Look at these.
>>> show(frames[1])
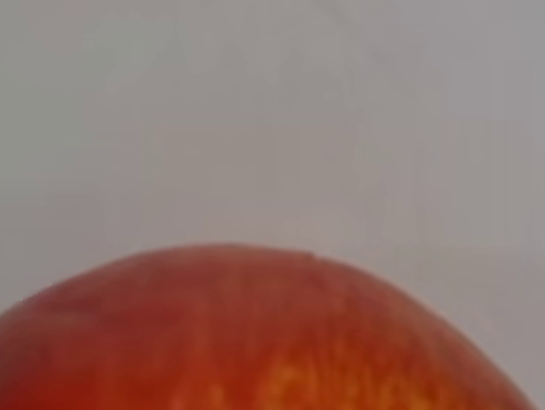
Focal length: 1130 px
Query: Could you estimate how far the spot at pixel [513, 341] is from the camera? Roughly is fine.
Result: 0.15 m, roughly.
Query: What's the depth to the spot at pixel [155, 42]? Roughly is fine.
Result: Approximately 0.14 m.
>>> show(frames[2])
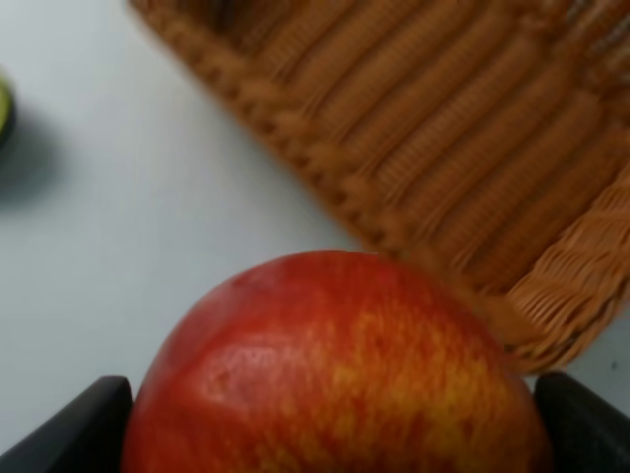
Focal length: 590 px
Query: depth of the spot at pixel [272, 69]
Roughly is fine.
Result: 0.34 m, roughly.
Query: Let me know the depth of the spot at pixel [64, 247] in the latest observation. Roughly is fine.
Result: Roughly 0.33 m.
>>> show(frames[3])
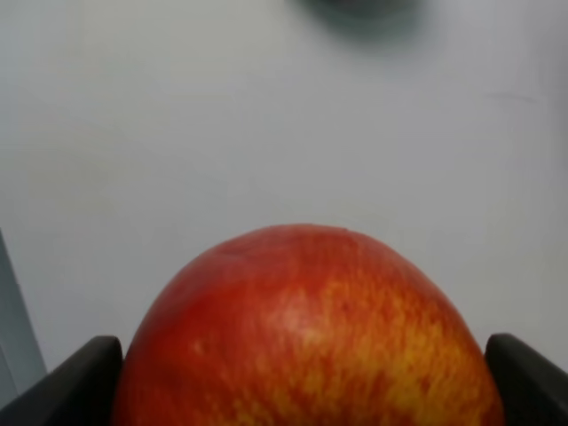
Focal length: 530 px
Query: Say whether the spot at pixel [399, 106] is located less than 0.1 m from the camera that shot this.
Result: no
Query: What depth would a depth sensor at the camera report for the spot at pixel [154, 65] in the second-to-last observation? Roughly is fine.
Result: Close to 0.35 m.
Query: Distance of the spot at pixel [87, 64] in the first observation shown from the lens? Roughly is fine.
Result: It's about 0.14 m away.
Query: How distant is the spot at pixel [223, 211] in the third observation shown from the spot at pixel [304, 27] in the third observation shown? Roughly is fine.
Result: It's about 0.10 m.
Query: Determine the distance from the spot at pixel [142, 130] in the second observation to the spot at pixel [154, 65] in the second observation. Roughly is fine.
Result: Roughly 0.04 m.
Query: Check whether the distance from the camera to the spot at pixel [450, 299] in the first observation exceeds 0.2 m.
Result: no
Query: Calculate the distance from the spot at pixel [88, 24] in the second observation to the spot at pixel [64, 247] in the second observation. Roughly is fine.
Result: Just about 0.13 m.
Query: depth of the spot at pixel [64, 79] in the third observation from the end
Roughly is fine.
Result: The spot at pixel [64, 79] in the third observation from the end sits about 0.14 m away.
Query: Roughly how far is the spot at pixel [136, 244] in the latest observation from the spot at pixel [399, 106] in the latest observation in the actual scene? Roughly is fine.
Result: Around 0.16 m.
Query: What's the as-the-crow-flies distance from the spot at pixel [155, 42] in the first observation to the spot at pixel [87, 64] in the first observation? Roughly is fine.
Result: Just about 0.01 m.
